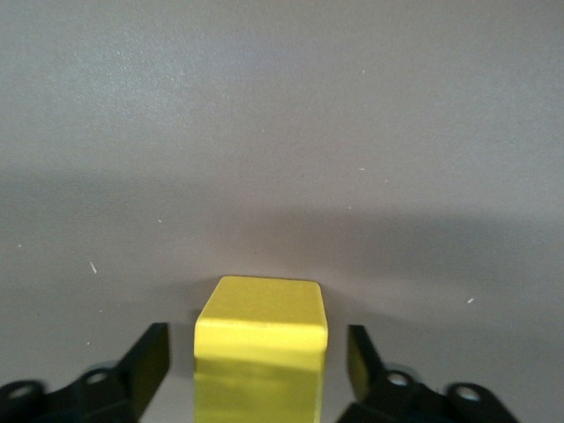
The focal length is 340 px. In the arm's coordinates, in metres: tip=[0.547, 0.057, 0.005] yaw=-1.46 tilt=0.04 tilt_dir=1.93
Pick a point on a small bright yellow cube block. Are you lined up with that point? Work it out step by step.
Small bright yellow cube block: at (261, 326)
Where the gripper would land: (261, 337)
Gap right in the picture ≈ 0.003 m
Gap up in the picture ≈ 0.022 m
Picture right, in the arm's axes = (cos(yaw), sin(yaw)) = (cos(-1.46), sin(-1.46)) = (0.111, -0.994)
Picture up, in the arm's axes = (-sin(yaw), cos(yaw)) = (0.994, 0.111)
Move = gap right · picture right + gap up · picture up = 0.003 · (0.111, -0.994) + 0.022 · (0.994, 0.111) = (0.022, -0.001) m
Target = tip + move = (0.547, 0.057) + (0.022, -0.001) = (0.569, 0.056) m
Length of the move = √(0.022² + (-0.001)²) = 0.022 m
Lined up (within 0.02 m)? 0.022 ≥ 0.02, so no
